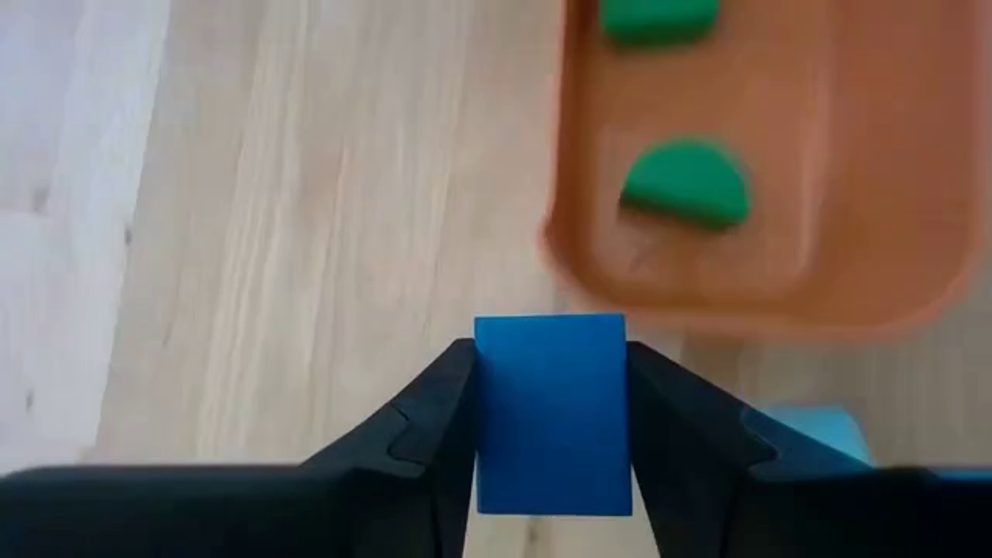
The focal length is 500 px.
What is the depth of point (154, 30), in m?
0.224
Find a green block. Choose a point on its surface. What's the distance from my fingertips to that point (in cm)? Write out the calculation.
Where the fingertips would meet: at (546, 372), depth ≈ 11.0 cm
Green block: at (687, 183), depth ≈ 15.8 cm
Forward = object depth − fingertip depth = 15.8 − 11.0 = 4.8 cm
Right of the fingertips ≈ 4.9 cm
Down from the fingertips ≈ -5.1 cm
Total distance = √(forward² + right² + down²) = √(4.8² + 4.9² + (-5.1)²) = 8.5 cm
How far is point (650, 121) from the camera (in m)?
0.187
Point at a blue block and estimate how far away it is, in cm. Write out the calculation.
Position in the image: (552, 357)
Edges: (551, 317), (555, 514)
Span in the image = √((555 − 551)² + (514 − 317)²) = 197 px
Real span ≈ 3.8 cm
Depth = focal length × real span ÷ span in the image = 500 × 3.8 ÷ 197 = 9.6 cm
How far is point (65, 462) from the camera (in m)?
0.211
